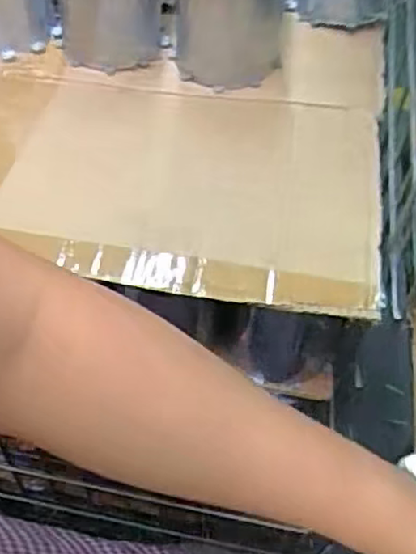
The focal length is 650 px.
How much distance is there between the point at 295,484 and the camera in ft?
0.94

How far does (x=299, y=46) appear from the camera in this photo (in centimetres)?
60.4

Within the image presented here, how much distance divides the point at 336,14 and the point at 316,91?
0.290ft

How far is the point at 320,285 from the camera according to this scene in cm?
44.1

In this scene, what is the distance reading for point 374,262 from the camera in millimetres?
457

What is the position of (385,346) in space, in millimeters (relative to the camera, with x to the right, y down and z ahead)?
(132, 54, 500)

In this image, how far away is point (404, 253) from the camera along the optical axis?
0.45 m

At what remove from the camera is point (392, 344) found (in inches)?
19.63

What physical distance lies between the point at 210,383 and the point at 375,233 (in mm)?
232

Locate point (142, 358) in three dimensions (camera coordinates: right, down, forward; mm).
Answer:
(-28, 35, 271)

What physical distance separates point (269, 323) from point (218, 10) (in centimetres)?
24.4

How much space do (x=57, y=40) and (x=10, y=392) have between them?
45.7 cm

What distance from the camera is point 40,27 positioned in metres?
0.61

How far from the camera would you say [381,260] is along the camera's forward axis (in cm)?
46.2

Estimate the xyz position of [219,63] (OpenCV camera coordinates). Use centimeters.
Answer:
(0.8, -17.9, 56.6)

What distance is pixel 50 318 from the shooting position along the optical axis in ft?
0.85
